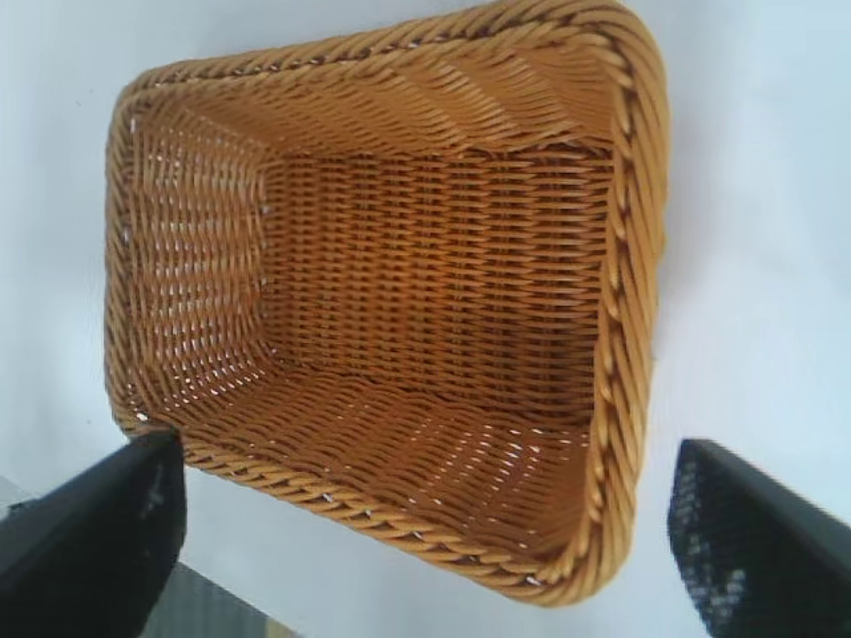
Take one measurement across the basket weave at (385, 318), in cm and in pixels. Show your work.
Actual size ≈ 18.8 cm
Opposite edges: (382, 539), (389, 28)
Size in the image = sqrt((389 - 382)^2 + (539 - 28)^2) = 511 px
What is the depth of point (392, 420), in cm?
32.9
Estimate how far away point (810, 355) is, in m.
0.258
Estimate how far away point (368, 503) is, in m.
0.268
